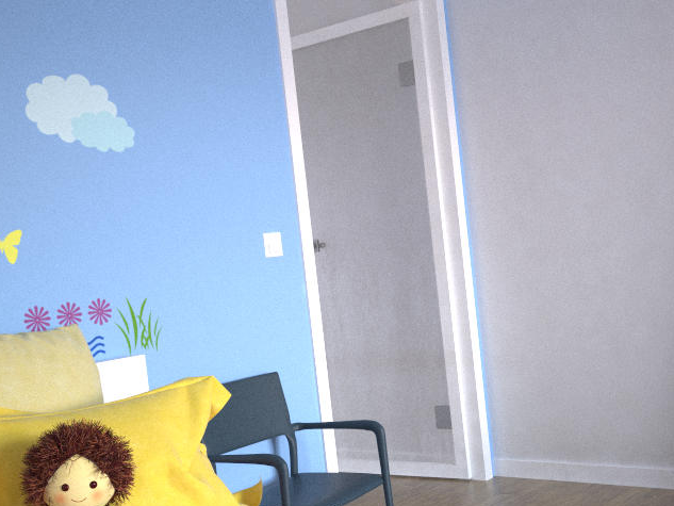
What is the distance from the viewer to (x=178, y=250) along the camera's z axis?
288cm

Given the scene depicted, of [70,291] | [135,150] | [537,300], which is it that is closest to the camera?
[70,291]

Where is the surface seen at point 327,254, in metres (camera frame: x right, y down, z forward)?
(-0.04, 0.01, 4.44)

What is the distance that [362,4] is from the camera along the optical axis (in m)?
4.40

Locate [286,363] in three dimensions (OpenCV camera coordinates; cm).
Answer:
(-17, 38, 318)

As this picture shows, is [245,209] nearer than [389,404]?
Yes

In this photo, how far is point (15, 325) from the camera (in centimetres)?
246

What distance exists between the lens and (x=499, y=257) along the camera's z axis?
13.1 ft

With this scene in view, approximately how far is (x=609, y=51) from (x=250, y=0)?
139cm

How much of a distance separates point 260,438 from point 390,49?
6.43 ft

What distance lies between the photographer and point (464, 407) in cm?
405

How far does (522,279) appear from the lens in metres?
3.93

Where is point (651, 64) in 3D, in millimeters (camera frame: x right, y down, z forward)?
(1171, -701, 3512)

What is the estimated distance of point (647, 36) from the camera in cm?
351

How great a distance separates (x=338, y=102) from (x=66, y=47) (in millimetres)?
1852

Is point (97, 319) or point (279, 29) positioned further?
point (279, 29)

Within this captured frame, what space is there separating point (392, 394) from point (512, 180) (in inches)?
43.8

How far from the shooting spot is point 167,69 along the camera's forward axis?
2920 millimetres

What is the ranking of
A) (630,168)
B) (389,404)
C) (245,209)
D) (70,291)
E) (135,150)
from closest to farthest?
(70,291) < (135,150) < (245,209) < (630,168) < (389,404)

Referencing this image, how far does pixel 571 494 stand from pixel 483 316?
849 millimetres

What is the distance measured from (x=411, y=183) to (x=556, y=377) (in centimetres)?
104

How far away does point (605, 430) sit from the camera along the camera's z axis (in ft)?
12.2

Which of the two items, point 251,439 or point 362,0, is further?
point 362,0
